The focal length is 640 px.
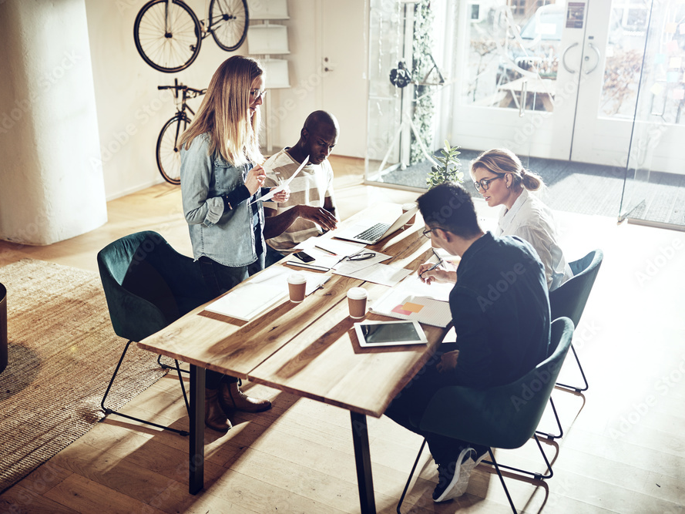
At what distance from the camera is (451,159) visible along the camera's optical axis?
12.0 ft

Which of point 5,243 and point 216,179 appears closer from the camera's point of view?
point 216,179

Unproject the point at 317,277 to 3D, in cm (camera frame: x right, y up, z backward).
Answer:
(-10, -9, -270)

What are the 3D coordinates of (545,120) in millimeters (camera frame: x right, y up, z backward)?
(2361, 1583, -7440)

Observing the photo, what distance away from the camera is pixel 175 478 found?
2595 mm

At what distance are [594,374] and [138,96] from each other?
5.06 meters

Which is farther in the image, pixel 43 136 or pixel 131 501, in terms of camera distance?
pixel 43 136

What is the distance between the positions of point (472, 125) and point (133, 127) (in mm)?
3910

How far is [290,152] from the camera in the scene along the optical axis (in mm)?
3256

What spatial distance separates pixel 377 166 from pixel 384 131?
1.28 feet

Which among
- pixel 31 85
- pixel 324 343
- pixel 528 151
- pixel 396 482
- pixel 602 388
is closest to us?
pixel 324 343

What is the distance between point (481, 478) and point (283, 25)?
21.8ft

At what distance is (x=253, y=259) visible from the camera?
286cm

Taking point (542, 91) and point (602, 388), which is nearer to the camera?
point (602, 388)

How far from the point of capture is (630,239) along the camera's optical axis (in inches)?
210

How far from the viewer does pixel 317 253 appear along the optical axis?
9.79 ft

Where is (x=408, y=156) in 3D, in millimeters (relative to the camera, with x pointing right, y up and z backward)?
(760, 1158, -7339)

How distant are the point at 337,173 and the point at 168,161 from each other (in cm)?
189

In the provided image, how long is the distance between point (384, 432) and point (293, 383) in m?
1.08

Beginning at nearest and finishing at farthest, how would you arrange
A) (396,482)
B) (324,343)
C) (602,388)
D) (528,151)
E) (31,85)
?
(324,343), (396,482), (602,388), (31,85), (528,151)

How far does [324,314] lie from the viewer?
2.40 m

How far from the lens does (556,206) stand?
6.12 meters

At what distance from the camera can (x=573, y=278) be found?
2.67 meters
